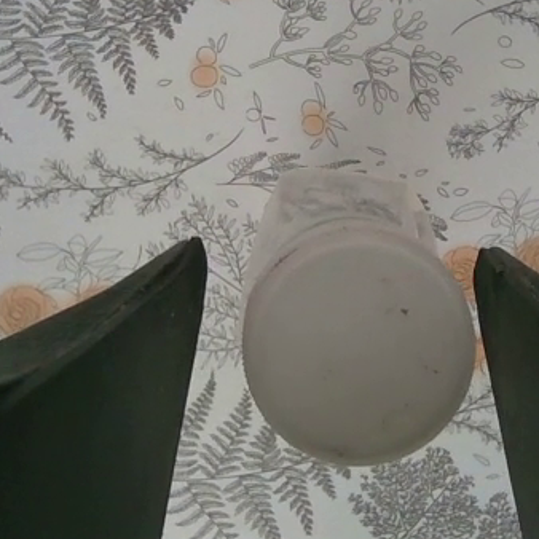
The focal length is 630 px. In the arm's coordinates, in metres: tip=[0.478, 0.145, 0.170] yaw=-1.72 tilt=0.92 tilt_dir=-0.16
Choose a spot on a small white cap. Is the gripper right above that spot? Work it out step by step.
Small white cap: pixel (356, 332)
Going straight down, the gripper lands at: (340, 258)
Error right in the picture ~ 0.003 m
Error up in the picture ~ -0.013 m
Picture right, in the arm's axes = (cos(yaw), sin(yaw)) = (cos(-1.72), sin(-1.72)) = (-0.149, -0.989)
Picture up, in the arm's axes = (-sin(yaw), cos(yaw)) = (0.989, -0.149)
Move = error right * picture right + error up * picture up = 0.003 * (-0.149, -0.989) + (-0.013) * (0.989, -0.149) = (-0.013, -0.001) m
Goal = tip + move = (0.478, 0.145) + (-0.013, -0.001) = (0.465, 0.144) m
Distance to move = sqrt((-0.013)**2 + (-0.001)**2) = 0.013 m
Lined up (within 0.02 m)? 0.013 < 0.02, so yes
